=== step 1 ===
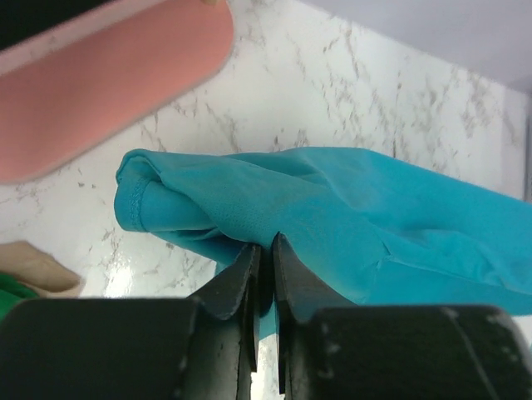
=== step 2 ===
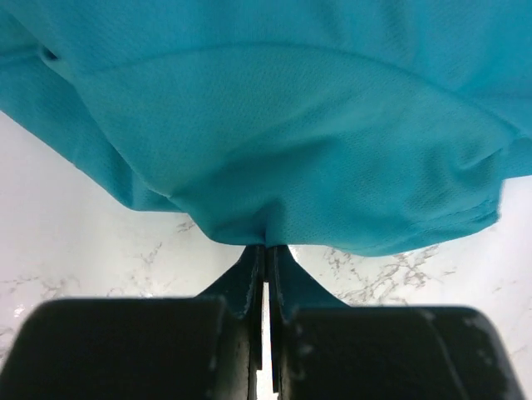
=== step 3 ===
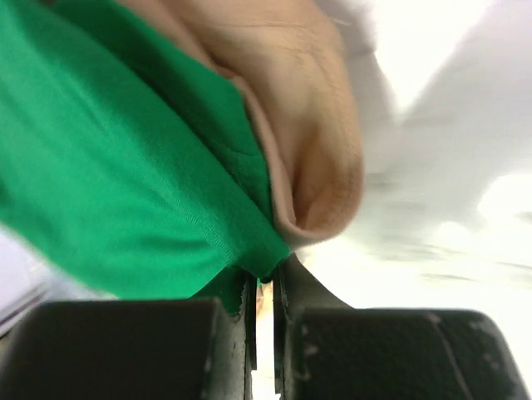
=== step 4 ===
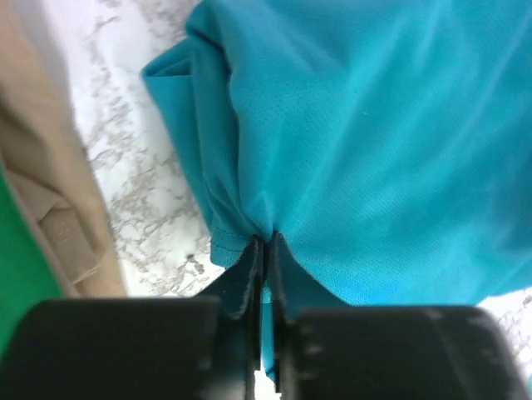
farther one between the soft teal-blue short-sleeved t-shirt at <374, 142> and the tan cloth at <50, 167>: soft teal-blue short-sleeved t-shirt
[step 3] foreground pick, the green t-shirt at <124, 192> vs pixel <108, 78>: pixel <108, 78>
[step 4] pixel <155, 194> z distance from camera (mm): 152
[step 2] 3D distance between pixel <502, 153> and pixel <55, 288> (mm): 222
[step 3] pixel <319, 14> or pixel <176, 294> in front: pixel <319, 14>
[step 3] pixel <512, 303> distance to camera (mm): 124
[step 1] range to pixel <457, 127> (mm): 561
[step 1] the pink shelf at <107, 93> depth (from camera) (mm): 380
